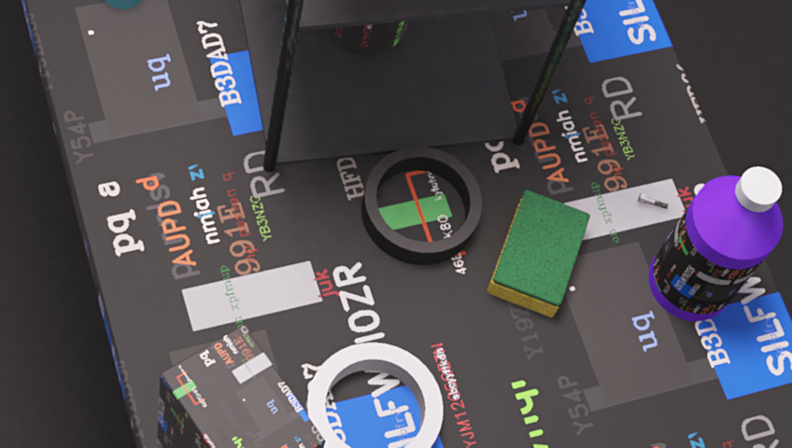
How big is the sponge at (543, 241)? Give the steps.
True size ≈ 9.0 cm
Opposite edges: (521, 304), (558, 201)
Size in the image = √((558 - 521)² + (304 - 201)²) = 109 px
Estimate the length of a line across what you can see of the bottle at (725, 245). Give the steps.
True size ≈ 6.7 cm
Opposite edges: (683, 213), (755, 269)
Size in the image = √((755 - 683)² + (269 - 213)²) = 91 px
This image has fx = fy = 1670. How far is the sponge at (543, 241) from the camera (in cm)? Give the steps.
Depth = focal length · true size / size in the image = 1670 · 9.0 / 109 = 137.9 cm
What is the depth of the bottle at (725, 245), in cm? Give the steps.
Depth = focal length · true size / size in the image = 1670 · 6.7 / 91 = 123.0 cm
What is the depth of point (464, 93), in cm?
140.0
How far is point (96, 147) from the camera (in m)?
1.33
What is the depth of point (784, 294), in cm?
210.2
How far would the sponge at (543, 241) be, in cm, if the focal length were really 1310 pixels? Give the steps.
Depth = focal length · true size / size in the image = 1310 · 9.0 / 109 = 108.2 cm
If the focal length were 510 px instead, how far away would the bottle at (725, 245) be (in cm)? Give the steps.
Depth = focal length · true size / size in the image = 510 · 6.7 / 91 = 37.5 cm
